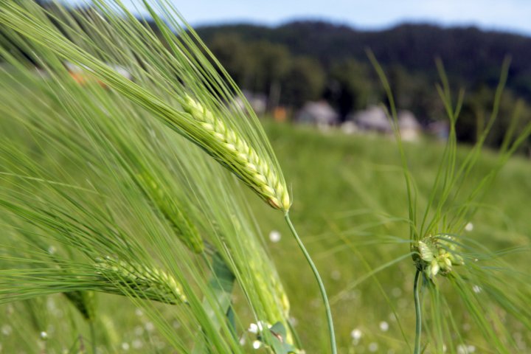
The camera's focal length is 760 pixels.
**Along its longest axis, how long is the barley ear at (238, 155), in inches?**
around 3.1 inches

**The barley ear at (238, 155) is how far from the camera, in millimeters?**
around 395 millimeters

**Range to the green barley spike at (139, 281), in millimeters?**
around 411 millimeters

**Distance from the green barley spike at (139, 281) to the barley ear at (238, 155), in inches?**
around 3.5 inches

